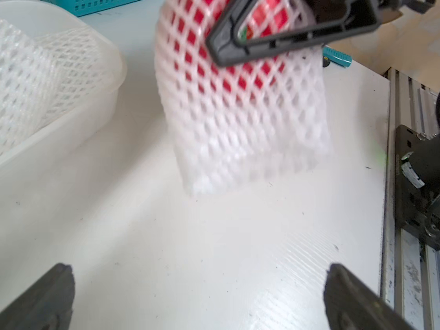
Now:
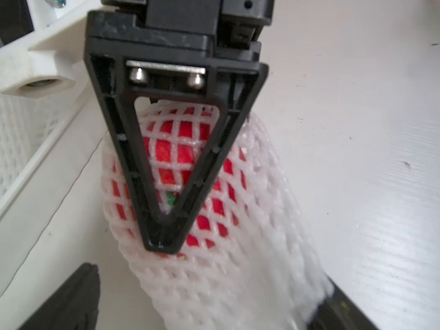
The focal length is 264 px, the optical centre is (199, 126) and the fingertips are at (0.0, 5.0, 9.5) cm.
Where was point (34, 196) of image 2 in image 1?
[29, 160]
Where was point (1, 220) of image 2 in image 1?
out of view
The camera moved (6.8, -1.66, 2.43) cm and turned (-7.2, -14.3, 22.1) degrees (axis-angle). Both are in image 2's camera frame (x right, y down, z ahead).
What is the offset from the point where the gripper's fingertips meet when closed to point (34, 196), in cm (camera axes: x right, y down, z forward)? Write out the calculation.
In image 1: (29, 160)
Lens distortion: small
Corrected for the turn = (29, 160) rotated by (7.2, 14.3, -22.1) degrees = (127, 167)
Shift in x = 127 - 34 = 93 px
Pixels from centre = 127 - 199 = -72 px
Depth = (focal length * move right - pixels from centre * move ahead) / shift = (264 * 6.8 - (-72) * 2.43) / 93 = (1795.2 - (-174.96)) / 93 = 1970.16 / 93 = 21.2 cm
Right of the camera: about -13.2 cm
Down from the camera: about 5.3 cm
Offset = (right, down, depth) - fingertips = (-13.2, 5.3, 21.2) - (0.0, 5.0, 9.5) = (-13.2, 0.3, 11.7) cm
Between the fingers? no
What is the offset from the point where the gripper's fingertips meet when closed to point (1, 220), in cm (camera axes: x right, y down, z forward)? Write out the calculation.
In image 1: out of view, so can't triangulate
Depth: about 19.1 cm
Right of the camera: about -14.4 cm
Down from the camera: about 6.3 cm
Offset = (right, down, depth) - fingertips = (-14.4, 6.3, 19.1) - (0.0, 5.0, 9.5) = (-14.4, 1.3, 9.6) cm
Between the fingers? no
